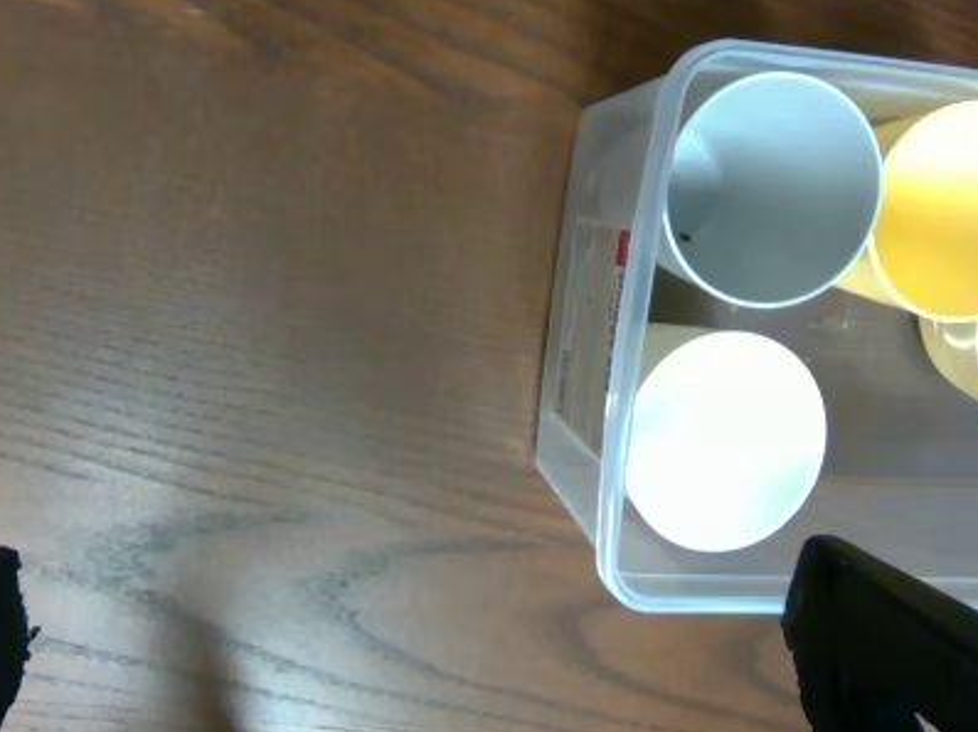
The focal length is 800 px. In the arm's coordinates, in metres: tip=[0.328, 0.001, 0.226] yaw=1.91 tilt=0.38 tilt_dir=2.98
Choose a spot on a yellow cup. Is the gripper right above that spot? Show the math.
Yellow cup: pixel (966, 240)
Going straight down, the gripper lands at: (278, 308)
Offset right in the picture ≈ 0.250 m
Offset up in the picture ≈ 0.033 m
Picture right, in the arm's axes = (cos(yaw), sin(yaw)) = (cos(1.91), sin(1.91)) = (-0.333, 0.943)
Picture up, in the arm's axes = (-sin(yaw), cos(yaw)) = (-0.943, -0.333)
Move = offset right × picture right + offset up × picture up = 0.250 × (-0.333, 0.943) + 0.033 × (-0.943, -0.333) = (-0.114, 0.225) m
Target = tip + move = (0.328, 0.001) + (-0.114, 0.225) = (0.214, 0.226) m
Distance to move = √((-0.114)² + 0.225²) = 0.252 m
Lined up (within 0.02 m)? 0.252 ≥ 0.02, so no
